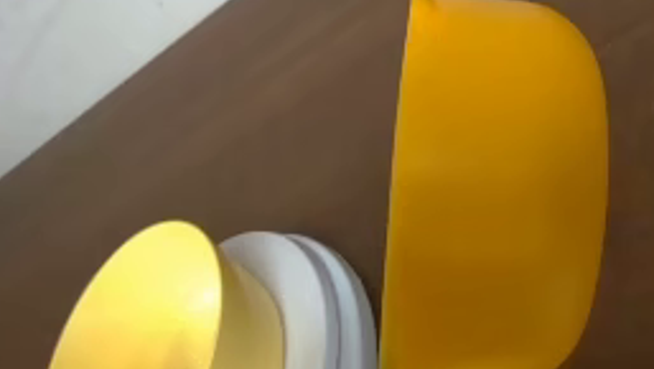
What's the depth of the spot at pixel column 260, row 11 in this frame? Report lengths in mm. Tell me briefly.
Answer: In camera coordinates, the spot at pixel column 260, row 11 has a depth of 597 millimetres.
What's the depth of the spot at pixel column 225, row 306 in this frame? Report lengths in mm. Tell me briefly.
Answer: In camera coordinates, the spot at pixel column 225, row 306 has a depth of 321 millimetres.
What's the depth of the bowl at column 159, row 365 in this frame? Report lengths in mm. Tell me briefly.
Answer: In camera coordinates, the bowl at column 159, row 365 has a depth of 407 millimetres.
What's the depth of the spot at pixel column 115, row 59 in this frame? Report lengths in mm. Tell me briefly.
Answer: In camera coordinates, the spot at pixel column 115, row 59 has a depth of 697 millimetres.
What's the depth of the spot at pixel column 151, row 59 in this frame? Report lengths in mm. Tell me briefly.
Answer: In camera coordinates, the spot at pixel column 151, row 59 has a depth of 696 millimetres.
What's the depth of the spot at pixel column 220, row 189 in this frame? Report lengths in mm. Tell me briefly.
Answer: In camera coordinates, the spot at pixel column 220, row 189 has a depth of 524 millimetres.
